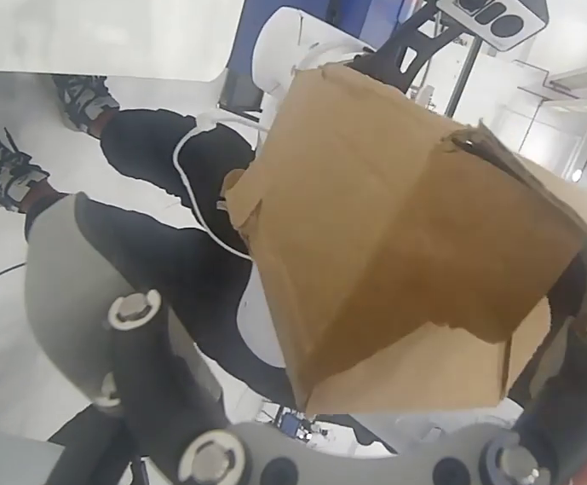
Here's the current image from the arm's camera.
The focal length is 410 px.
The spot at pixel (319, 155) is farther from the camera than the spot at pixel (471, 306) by 4 cm.
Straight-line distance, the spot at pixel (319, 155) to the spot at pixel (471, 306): 6 cm.
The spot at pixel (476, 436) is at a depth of 6 cm.
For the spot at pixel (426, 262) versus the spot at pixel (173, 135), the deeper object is the spot at pixel (173, 135).
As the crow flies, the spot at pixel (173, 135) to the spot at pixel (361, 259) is 100 cm.
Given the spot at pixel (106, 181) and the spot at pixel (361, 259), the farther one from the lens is the spot at pixel (106, 181).
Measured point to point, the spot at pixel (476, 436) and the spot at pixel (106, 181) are 164 cm apart.
